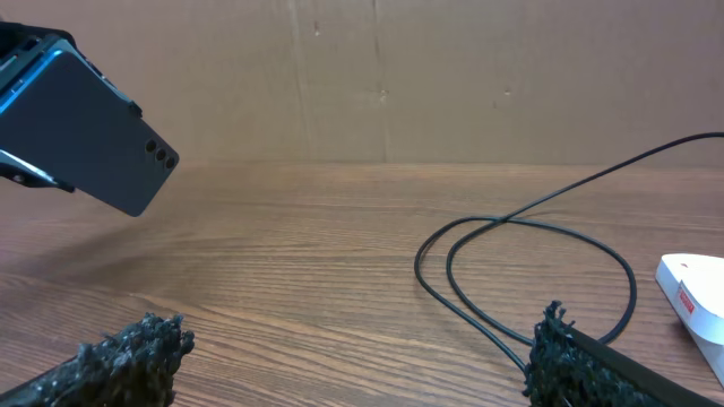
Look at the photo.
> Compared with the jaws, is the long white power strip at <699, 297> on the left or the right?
right
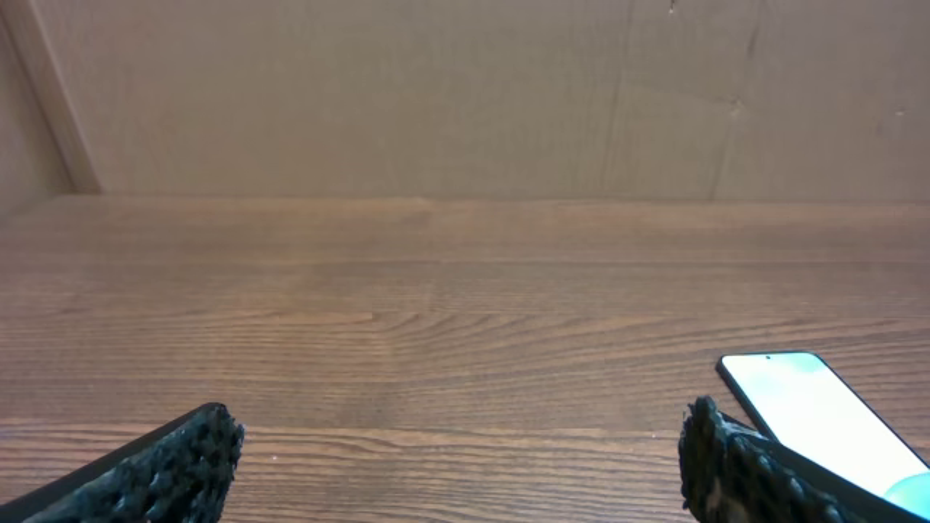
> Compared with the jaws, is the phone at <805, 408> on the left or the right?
right
